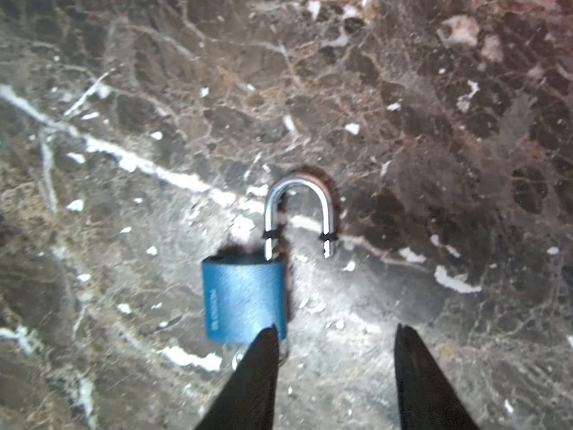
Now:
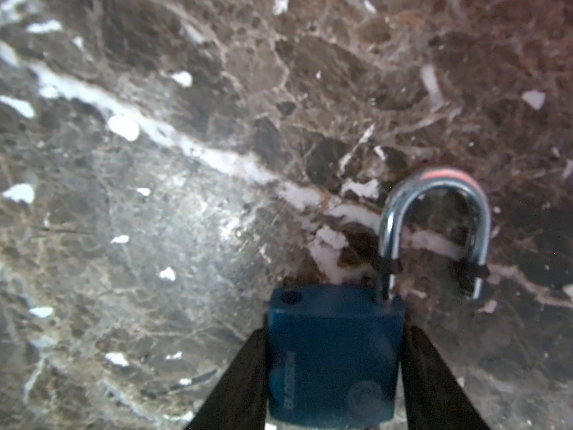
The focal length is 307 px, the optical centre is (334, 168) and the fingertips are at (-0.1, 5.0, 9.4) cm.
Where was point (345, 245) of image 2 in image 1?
[252, 227]
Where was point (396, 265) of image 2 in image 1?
[272, 234]
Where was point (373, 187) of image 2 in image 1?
[265, 189]
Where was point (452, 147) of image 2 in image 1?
[308, 161]
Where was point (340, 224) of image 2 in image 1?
[247, 214]
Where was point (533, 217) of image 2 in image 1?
[367, 202]
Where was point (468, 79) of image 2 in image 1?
[311, 120]
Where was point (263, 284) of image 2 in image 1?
[206, 255]
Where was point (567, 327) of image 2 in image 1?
[408, 280]
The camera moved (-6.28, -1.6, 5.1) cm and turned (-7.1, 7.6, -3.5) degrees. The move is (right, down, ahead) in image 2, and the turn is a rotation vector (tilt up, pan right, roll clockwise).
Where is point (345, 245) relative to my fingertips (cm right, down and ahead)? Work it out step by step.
Match in image 1: (252, 227)
Lens distortion: small
Corrected for the turn = (252, 227) rotated by (7.1, -7.6, 3.5) degrees = (206, 184)
Parallax in x = 206 - 345 = -139 px
Pixels from centre = 206 - 334 = -128 px
Depth = (focal length * move right - pixels from centre * move ahead) / parallax = (307 * (-6.28) - (-128) * 5.1) / (-139) = (-1927.96 - (-652.8)) / (-139) = -1275.16 / (-139) = 9.2 cm
Right of the camera ~ 0.3 cm
Down from the camera ~ 2.1 cm
Offset = (right, down, depth) - fingertips = (0.3, 2.1, 9.2) - (-0.1, 5.0, 9.4) = (0.4, -2.9, -0.2) cm
If I closed now, would that point be between the fingertips? no
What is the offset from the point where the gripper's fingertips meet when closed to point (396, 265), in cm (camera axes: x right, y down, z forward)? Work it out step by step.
Match in image 1: (272, 234)
Lens distortion: small
Corrected for the turn = (272, 234) rotated by (7.1, -7.6, 3.5) degrees = (227, 191)
Parallax in x = 227 - 396 = -169 px
Pixels from centre = 227 - 334 = -107 px
Depth = (focal length * move right - pixels from centre * move ahead) / parallax = (307 * (-6.28) - (-107) * 5.1) / (-169) = (-1927.96 - (-545.7)) / (-169) = -1382.26 / (-169) = 8.2 cm
Right of the camera ~ 1.6 cm
Down from the camera ~ 2.4 cm
Offset = (right, down, depth) - fingertips = (1.6, 2.4, 8.2) - (-0.1, 5.0, 9.4) = (1.7, -2.6, -1.2) cm
If I closed now, would that point be between the fingertips? no
